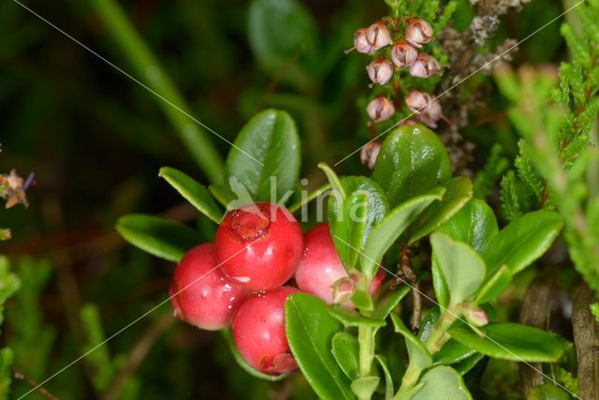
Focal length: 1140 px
### Looking at this photo, what's the depth of the ripe cranberry at x=325, y=267? Reply in plain English.
In this image, the depth of the ripe cranberry at x=325, y=267 is roughly 0.103 m.

### To pick up the cluster of red berry at x=258, y=281, how wide is it across? Reply in plain English.
The span of the cluster of red berry at x=258, y=281 from edge to edge is 0.015 m.

